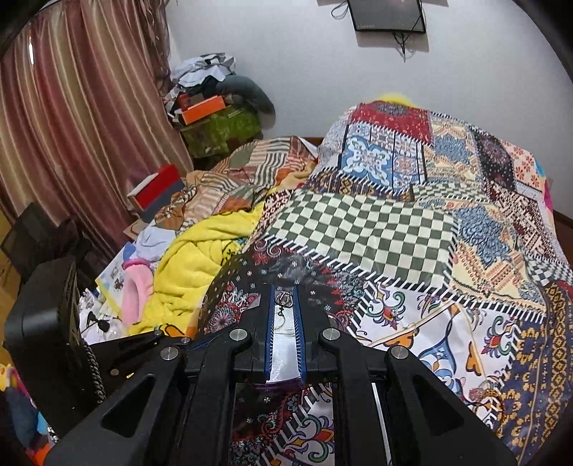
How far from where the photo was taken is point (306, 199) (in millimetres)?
328

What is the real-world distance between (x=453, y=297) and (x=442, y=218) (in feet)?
0.34

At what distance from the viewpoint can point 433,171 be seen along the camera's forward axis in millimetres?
406

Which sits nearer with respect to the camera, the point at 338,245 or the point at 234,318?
the point at 234,318

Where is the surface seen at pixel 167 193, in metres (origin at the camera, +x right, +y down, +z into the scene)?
(-0.562, -0.221, 1.002)

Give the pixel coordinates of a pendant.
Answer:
[282,300]

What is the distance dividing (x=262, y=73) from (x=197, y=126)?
1.978 ft

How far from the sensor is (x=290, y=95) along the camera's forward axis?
132.8cm

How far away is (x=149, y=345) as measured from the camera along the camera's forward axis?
134 mm

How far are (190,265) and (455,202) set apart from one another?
19.41 inches

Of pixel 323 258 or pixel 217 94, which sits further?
pixel 217 94

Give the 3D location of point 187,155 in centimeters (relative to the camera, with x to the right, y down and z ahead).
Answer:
(-72.3, -64.3, 156.3)

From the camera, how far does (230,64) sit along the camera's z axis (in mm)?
1172

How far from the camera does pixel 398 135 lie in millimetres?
483

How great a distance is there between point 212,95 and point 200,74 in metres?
0.20

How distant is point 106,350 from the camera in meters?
0.11

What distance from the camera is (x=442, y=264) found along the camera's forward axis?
19.0 cm

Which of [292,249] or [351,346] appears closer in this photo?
[351,346]
